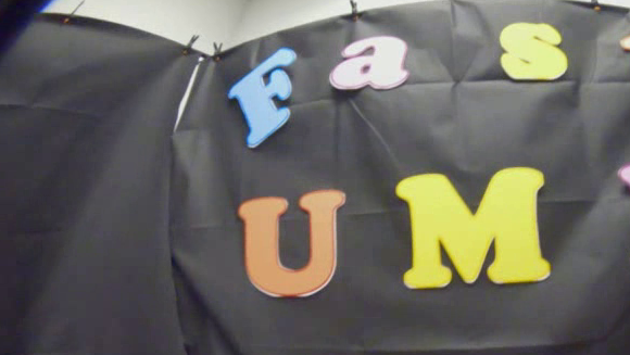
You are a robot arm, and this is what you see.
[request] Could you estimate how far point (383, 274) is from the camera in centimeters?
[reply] 80.4
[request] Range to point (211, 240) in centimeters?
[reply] 105.6
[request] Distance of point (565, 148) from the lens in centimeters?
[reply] 69.7
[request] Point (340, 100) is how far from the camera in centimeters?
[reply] 102.6
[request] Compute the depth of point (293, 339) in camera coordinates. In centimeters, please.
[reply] 85.3
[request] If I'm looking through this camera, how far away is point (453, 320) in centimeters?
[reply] 68.9
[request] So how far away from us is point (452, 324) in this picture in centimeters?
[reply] 68.8
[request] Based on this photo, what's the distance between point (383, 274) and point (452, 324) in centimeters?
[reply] 21.6
